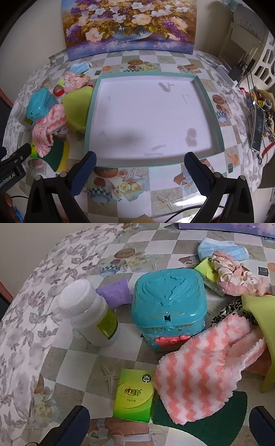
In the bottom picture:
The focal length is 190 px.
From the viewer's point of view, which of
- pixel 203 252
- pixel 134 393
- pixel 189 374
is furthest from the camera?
pixel 203 252

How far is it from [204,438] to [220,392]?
5.9 centimetres

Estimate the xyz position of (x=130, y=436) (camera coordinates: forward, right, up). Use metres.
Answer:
(0.213, -0.013, -0.129)

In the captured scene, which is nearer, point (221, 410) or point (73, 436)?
point (73, 436)

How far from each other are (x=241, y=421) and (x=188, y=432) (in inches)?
2.33

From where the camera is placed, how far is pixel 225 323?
0.621 feet

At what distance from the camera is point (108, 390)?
0.256 m

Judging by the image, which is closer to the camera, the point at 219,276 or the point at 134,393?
the point at 134,393

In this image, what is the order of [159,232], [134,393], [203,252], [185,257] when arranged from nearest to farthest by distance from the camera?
[134,393], [203,252], [185,257], [159,232]

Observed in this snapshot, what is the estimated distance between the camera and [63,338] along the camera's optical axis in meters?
0.339

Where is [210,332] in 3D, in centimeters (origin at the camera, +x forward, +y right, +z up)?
(19.2, 7.8, 0.3)

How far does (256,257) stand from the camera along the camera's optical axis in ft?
1.007

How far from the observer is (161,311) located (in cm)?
18.9

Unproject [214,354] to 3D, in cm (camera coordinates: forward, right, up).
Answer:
(17.0, 7.4, -1.9)

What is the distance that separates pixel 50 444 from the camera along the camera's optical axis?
6.8 cm

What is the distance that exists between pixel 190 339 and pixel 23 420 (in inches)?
12.84

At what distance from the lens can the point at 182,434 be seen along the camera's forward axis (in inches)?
7.72

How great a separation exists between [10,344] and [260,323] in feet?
1.705

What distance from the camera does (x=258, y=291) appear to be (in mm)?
217

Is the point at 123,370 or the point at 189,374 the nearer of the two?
the point at 189,374

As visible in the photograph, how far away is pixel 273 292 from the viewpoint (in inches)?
10.03

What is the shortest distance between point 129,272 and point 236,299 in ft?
0.728

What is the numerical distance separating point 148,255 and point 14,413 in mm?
434
